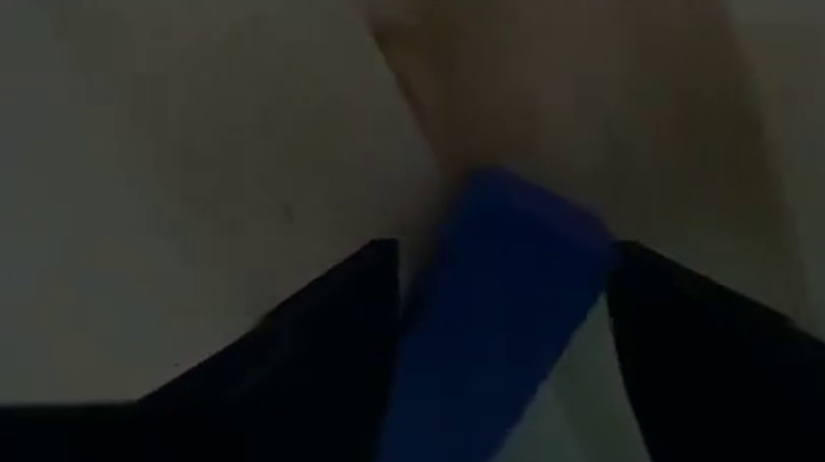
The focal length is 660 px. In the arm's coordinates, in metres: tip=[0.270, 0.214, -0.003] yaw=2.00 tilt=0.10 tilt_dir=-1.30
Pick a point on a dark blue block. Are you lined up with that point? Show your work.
Dark blue block: pixel (506, 279)
Going straight down, the gripper lands at: (507, 262)
Offset right in the picture ~ -0.001 m
Offset up in the picture ~ 0.004 m
Picture right, in the arm's axes = (cos(yaw), sin(yaw)) = (cos(2.00), sin(2.00)) = (-0.416, 0.909)
Picture up, in the arm's axes = (-sin(yaw), cos(yaw)) = (-0.909, -0.416)
Move = offset right * picture right + offset up * picture up = -0.001 * (-0.416, 0.909) + 0.004 * (-0.909, -0.416) = (-0.003, -0.003) m
Target = tip + move = (0.270, 0.214) + (-0.003, -0.003) = (0.267, 0.211) m
Distance to move = sqrt((-0.003)**2 + (-0.003)**2) = 0.004 m
Lined up (within 0.02 m)? 0.004 < 0.02, so yes
